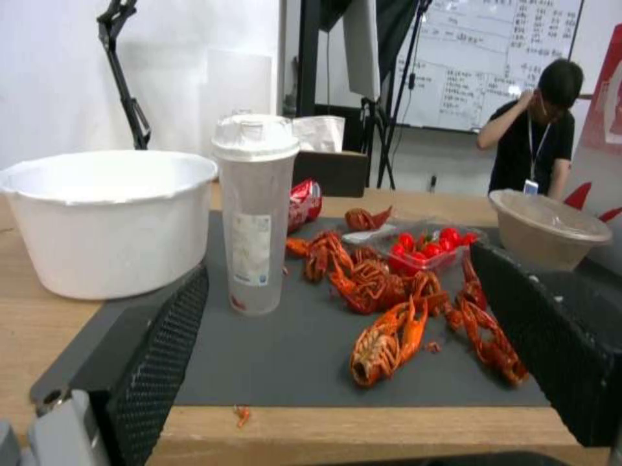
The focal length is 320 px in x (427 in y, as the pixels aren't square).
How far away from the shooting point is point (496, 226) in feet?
2.163

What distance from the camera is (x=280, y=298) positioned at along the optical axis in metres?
0.369

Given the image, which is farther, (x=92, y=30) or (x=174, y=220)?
(x=92, y=30)

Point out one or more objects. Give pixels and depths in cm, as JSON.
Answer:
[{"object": "dented red soda can", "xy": [302, 204], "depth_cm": 54.5}, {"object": "white-lidded translucent cup", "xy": [253, 213], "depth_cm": 30.0}]

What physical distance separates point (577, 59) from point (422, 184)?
1.481 meters

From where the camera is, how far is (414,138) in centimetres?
288.1

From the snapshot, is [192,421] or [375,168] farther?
[375,168]

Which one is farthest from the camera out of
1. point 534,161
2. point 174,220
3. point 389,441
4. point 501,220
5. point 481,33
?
point 481,33

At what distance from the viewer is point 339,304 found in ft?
1.201

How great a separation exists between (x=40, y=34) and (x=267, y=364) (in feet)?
2.751

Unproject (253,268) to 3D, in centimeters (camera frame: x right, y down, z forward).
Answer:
(-5.6, 2.4, 31.8)

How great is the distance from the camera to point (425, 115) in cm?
262.8

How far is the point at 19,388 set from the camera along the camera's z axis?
0.791 ft

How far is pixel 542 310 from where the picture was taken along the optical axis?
0.273 ft

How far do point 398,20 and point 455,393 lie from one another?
4.373ft

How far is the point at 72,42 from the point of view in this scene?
2.366 feet

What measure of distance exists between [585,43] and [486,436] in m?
3.552

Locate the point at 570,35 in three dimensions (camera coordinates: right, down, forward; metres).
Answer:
(2.173, -1.264, 2.599)
